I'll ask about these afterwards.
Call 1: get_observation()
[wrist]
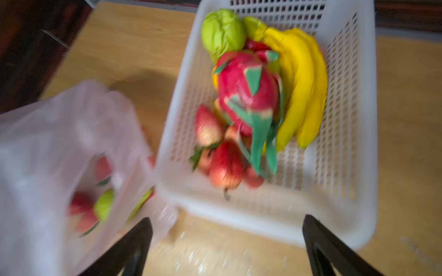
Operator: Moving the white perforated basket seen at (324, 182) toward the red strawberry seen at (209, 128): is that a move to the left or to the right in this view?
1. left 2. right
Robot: 1. left
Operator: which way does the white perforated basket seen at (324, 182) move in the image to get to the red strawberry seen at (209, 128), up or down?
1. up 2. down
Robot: 1. up
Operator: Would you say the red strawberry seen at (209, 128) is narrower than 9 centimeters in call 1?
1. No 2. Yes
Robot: 2. Yes
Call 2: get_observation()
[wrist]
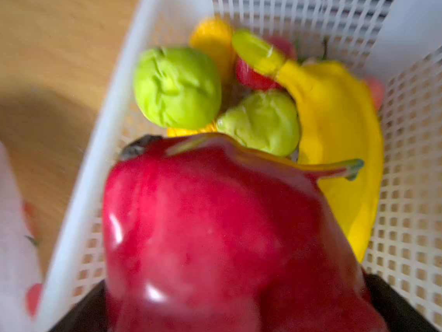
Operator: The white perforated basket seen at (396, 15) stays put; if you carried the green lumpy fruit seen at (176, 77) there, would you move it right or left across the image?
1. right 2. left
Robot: 1. right
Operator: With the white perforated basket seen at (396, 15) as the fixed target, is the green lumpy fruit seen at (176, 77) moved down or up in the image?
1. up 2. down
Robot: 1. up
